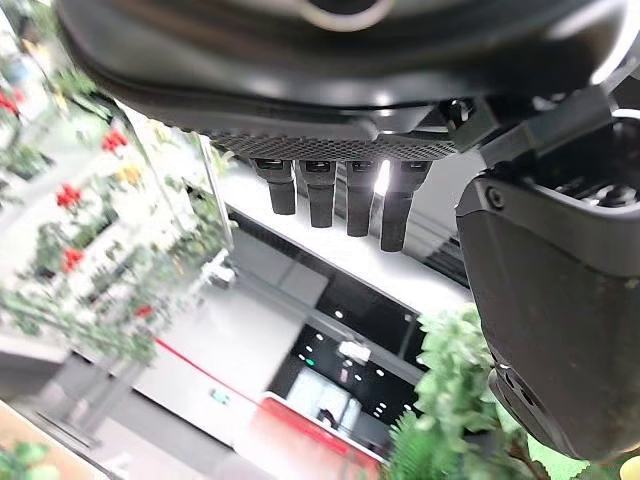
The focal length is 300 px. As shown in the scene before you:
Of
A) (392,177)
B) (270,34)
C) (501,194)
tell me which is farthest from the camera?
(392,177)

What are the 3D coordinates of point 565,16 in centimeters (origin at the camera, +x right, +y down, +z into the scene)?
(3.1, -3.2, 4.1)

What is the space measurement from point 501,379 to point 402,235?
8.0cm

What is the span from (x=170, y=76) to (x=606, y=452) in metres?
0.132

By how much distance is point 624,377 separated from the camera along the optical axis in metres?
0.063

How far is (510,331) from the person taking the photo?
0.084m

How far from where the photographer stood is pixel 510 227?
0.216 ft

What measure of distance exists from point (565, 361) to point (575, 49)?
0.064 metres

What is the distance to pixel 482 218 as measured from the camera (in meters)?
0.072

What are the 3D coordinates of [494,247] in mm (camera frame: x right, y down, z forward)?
(38, -1, 73)

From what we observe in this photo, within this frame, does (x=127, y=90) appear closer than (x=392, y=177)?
Yes

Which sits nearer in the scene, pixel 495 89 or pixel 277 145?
pixel 495 89

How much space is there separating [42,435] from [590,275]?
91.0 centimetres

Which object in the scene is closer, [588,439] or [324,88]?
[324,88]

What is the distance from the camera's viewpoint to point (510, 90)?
0.048 meters

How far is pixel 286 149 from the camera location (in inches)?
3.26

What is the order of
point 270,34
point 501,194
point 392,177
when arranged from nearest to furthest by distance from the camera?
point 270,34 → point 501,194 → point 392,177

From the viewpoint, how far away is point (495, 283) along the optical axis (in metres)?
0.079

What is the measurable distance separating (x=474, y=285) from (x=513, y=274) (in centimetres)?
1.9

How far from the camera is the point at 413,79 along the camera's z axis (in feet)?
0.155

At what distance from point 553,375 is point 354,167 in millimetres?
98

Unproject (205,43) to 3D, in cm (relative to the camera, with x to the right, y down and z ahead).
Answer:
(-1.8, -2.9, 4.3)

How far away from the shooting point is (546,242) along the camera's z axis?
59mm
